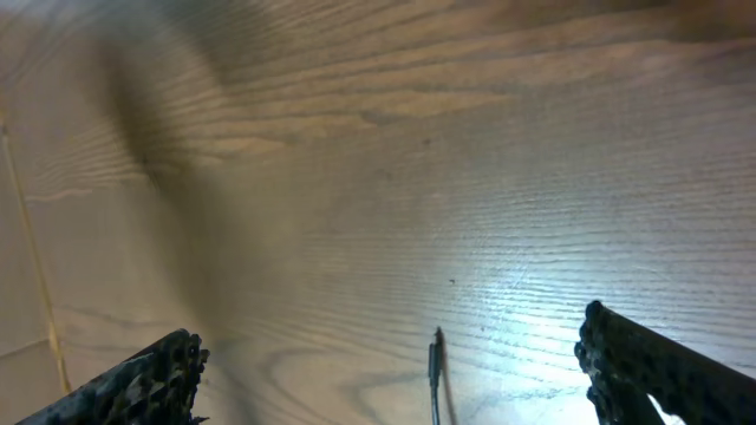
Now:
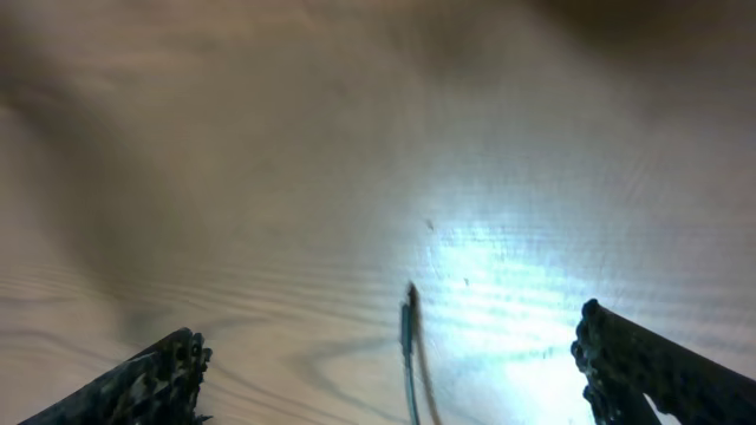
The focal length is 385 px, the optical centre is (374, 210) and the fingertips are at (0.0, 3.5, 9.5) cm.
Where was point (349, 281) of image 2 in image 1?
[389, 323]
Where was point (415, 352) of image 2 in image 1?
[440, 386]
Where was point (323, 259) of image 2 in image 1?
[369, 303]
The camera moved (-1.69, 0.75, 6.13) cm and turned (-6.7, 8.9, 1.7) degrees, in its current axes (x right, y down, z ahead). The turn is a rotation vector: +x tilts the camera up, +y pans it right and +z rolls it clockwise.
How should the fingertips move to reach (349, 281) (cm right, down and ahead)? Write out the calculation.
In image 1: (389, 323)
Lens distortion: small
Corrected for the turn = (389, 323) rotated by (6.7, -8.9, -1.7) degrees = (332, 276)
Parallax in x = 332 - 349 = -17 px
Pixels from centre = 332 - 374 = -42 px
Depth = (focal length * move right - pixels from centre * move ahead) / parallax = (385 * (-1.69) - (-42) * 6.13) / (-17) = (-650.65 - (-257.46)) / (-17) = -393.19 / (-17) = 23.1 cm
Right of the camera = (x - centre x) * depth / focal length = (349 - 374) * 23.1 / 385 = -1.5 cm
Down from the camera = (y - centre y) * depth / focal length = (281 - 210) * 23.1 / 385 = 4.3 cm
Offset = (right, down, depth) - fingertips = (-1.5, 4.3, 23.1) - (0.0, 3.5, 9.5) = (-1.5, 0.8, 13.6) cm
Between the fingers? no
